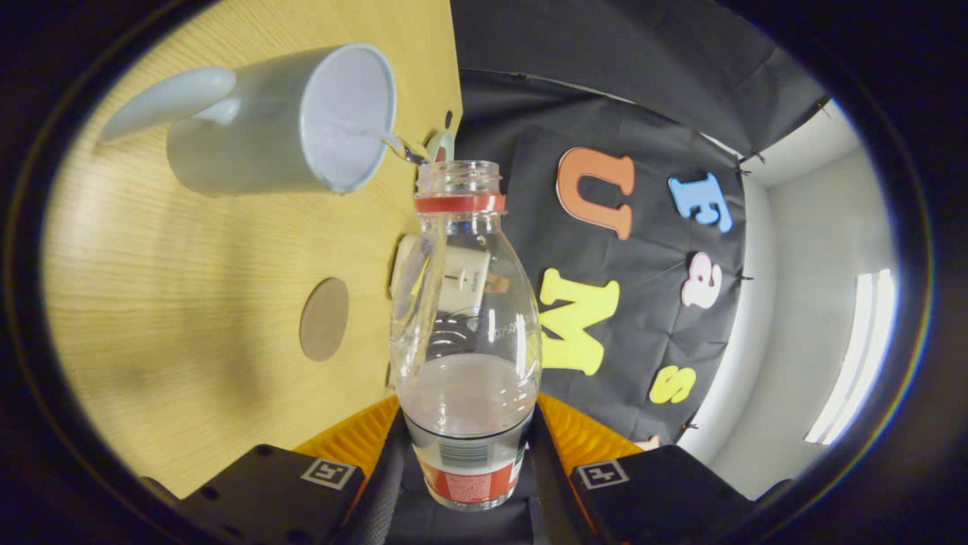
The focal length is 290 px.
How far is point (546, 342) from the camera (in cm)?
84.3
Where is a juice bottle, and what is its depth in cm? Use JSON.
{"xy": [466, 345], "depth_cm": 9.2}
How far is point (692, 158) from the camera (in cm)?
87.4
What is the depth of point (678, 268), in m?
0.88
